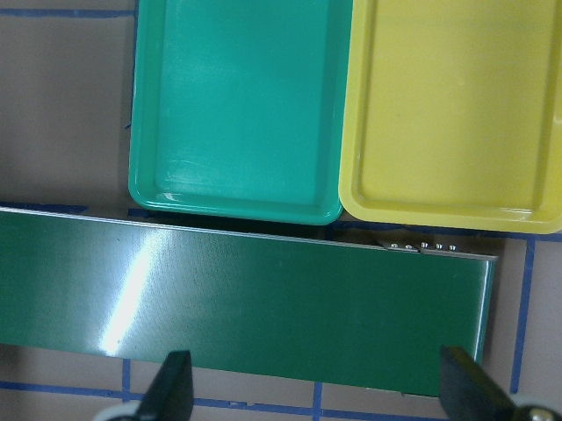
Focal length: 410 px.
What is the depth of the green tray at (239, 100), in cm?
47.5
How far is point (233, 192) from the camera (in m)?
0.494
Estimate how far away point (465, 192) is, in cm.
47.8
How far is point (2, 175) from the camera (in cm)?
51.1
